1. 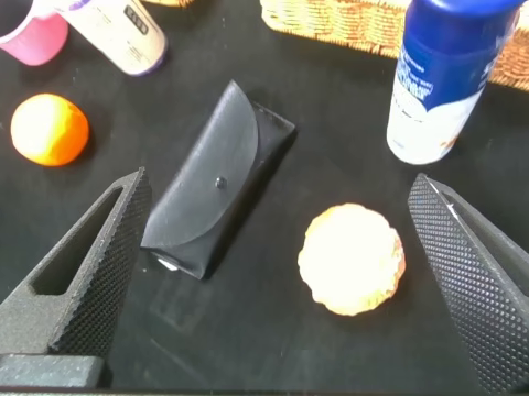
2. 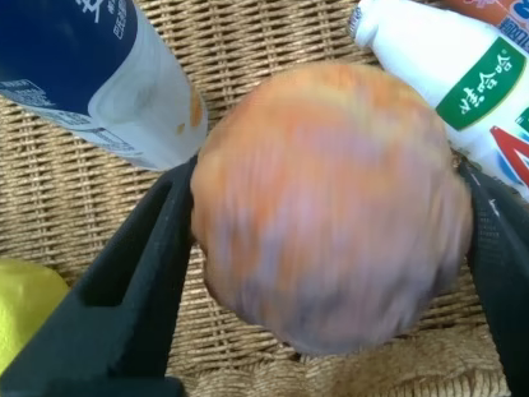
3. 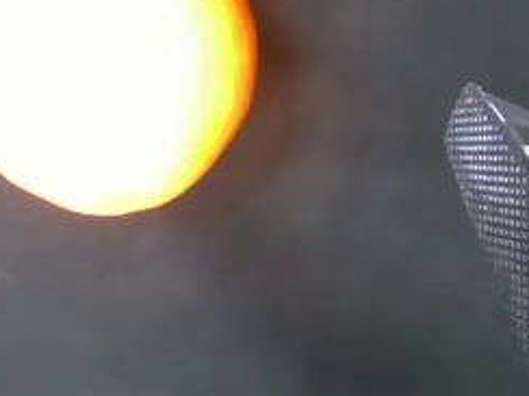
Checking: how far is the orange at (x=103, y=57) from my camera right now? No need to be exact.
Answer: ~6 inches.
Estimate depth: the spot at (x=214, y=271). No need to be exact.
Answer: ~9 inches.
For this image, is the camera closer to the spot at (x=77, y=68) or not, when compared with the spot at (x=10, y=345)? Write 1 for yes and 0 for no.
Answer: 1
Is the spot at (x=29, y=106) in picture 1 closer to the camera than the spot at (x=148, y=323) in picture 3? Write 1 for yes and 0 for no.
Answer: 0
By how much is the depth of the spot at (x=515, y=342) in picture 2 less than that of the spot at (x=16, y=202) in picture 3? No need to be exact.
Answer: 5 inches.
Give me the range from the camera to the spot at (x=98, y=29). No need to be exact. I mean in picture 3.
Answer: ~6 inches.
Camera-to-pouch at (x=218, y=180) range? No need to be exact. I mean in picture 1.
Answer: ~12 inches.
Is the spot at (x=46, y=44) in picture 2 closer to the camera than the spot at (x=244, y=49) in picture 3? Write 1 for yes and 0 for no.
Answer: 1
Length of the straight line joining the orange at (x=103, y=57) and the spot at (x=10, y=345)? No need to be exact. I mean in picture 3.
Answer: ~5 inches.
